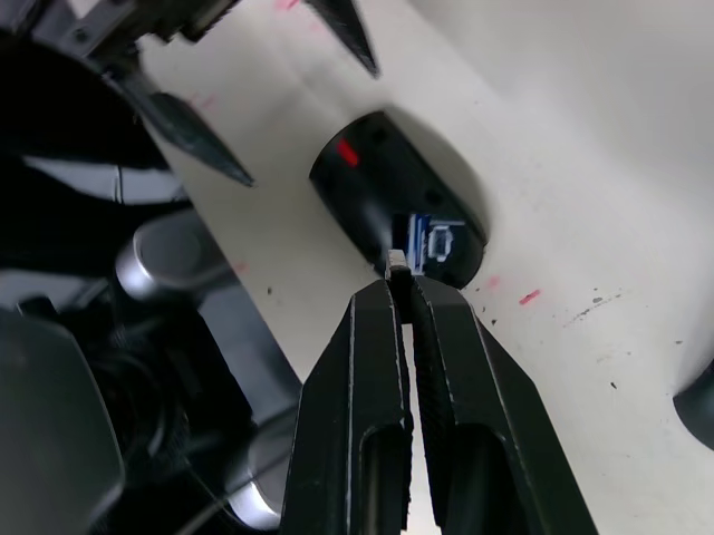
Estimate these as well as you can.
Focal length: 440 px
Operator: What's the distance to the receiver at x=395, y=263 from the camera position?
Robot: That's 0.101 metres.
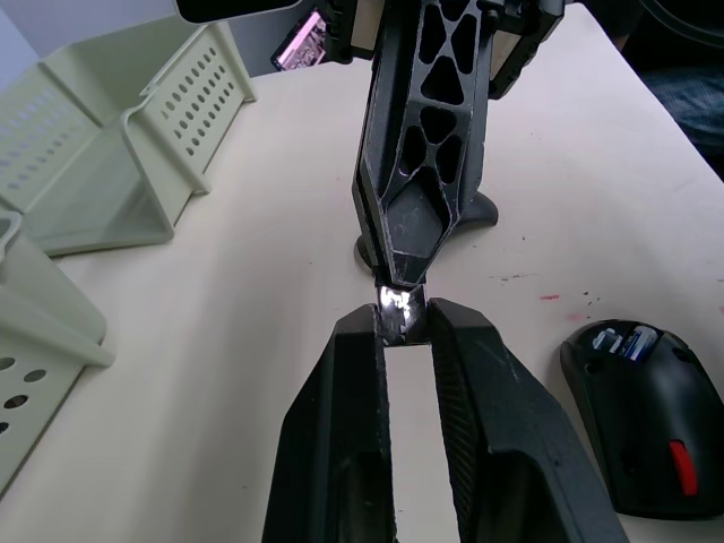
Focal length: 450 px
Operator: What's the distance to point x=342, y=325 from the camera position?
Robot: That's 0.086 metres.
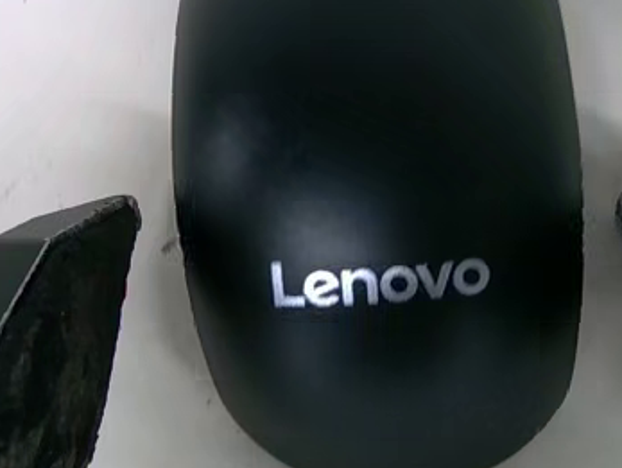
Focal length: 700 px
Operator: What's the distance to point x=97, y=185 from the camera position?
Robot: That's 0.115 metres.
